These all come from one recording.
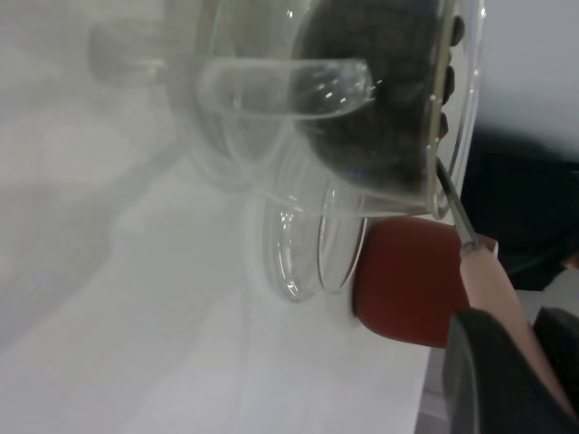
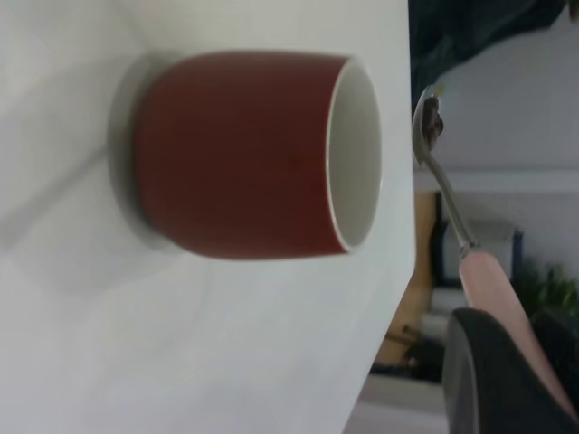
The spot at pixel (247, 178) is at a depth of 20.7 cm.
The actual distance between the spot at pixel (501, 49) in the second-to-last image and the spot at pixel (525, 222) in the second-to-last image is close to 54.6 cm.
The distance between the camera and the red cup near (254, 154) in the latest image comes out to 20.4 cm.
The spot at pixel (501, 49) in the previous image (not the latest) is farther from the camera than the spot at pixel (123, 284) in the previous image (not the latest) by 60.8 cm.
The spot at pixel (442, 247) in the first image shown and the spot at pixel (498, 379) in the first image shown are 29.1 cm apart.
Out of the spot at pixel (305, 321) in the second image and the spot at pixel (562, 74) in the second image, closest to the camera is the spot at pixel (305, 321) in the second image.
